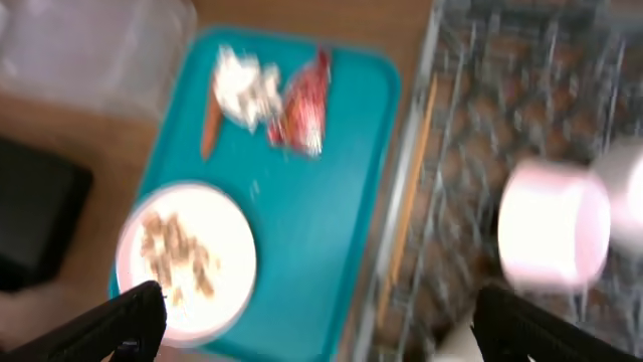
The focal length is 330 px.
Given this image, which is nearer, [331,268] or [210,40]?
[331,268]

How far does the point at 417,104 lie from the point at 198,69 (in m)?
0.318

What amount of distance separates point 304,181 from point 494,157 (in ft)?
0.736

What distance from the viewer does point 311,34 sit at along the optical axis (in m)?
0.448

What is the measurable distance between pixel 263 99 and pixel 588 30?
366mm

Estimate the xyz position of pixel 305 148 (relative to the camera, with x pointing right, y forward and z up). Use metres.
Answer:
(-0.016, 0.408, 0.039)

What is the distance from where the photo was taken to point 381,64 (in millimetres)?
416

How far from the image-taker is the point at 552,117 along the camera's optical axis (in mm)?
366

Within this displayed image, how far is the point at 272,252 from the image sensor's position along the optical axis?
0.404 m

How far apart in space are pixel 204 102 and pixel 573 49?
18.04 inches

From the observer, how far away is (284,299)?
1.289ft

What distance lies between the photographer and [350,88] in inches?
16.68

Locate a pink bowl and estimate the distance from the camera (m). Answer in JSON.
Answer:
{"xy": [553, 221], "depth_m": 0.256}

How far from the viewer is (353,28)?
0.440 meters

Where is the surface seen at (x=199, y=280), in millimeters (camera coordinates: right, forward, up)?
(-148, 404, -125)

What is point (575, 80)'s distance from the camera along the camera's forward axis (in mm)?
364

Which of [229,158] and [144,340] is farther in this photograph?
[229,158]

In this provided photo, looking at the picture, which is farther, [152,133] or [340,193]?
[152,133]
